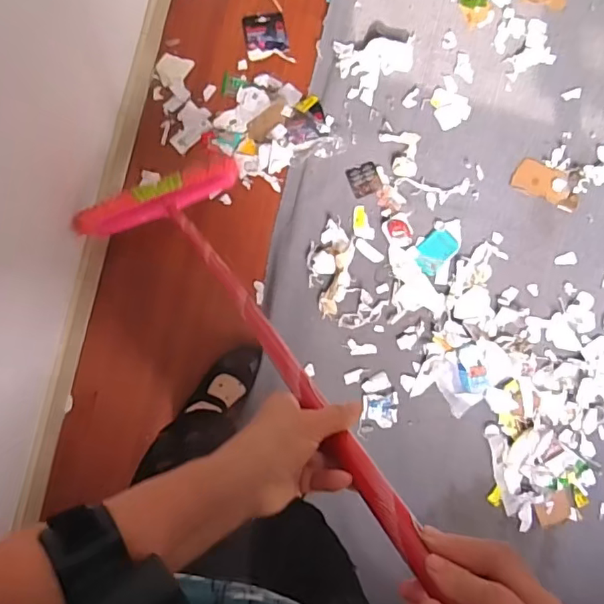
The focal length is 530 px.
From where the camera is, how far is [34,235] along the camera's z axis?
39.98 inches

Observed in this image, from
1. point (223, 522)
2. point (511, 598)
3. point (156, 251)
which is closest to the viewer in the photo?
point (511, 598)

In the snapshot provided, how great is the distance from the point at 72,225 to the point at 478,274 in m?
0.94

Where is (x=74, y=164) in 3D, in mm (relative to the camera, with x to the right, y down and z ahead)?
(-449, -274, 1079)

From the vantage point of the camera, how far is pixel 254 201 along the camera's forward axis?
1292mm

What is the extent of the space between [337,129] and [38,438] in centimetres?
98.3

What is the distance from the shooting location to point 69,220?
1111 millimetres

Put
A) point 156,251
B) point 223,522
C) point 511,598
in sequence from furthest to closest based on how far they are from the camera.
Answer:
1. point 156,251
2. point 223,522
3. point 511,598

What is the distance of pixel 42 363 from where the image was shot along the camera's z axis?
1148mm

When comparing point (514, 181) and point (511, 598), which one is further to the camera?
point (514, 181)

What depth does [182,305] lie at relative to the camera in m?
1.27

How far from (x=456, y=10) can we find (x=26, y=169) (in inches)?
42.03

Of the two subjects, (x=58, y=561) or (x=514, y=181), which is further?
(x=514, y=181)

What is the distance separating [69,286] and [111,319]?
0.15 meters

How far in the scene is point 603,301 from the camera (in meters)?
1.32

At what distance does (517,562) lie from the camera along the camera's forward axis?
11.70 inches

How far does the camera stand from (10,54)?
32.68 inches

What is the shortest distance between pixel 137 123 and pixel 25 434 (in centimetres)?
73.4

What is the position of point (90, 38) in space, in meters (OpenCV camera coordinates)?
(-0.393, -0.492, 1.012)

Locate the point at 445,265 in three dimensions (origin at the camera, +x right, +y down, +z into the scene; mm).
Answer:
(359, -92, 1299)

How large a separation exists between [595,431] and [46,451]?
52.06 inches

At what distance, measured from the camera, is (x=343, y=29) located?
129.8cm
